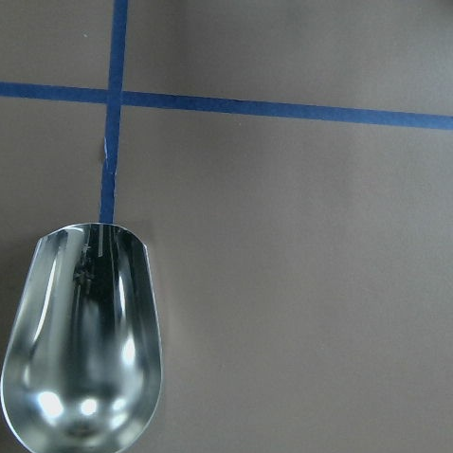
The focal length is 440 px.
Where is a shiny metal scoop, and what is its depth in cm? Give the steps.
Location: (81, 383)
Edge pixels: (9, 339), (159, 339)
Apparent span = 159 - 9 = 150 px
Physical span: about 9.4 cm
Distance from the camera = focal length * physical span / apparent span = 440 * 9.4 / 150 = 27.6 cm
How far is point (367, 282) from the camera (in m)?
0.32
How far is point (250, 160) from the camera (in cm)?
31.7
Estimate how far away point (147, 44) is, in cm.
31.3
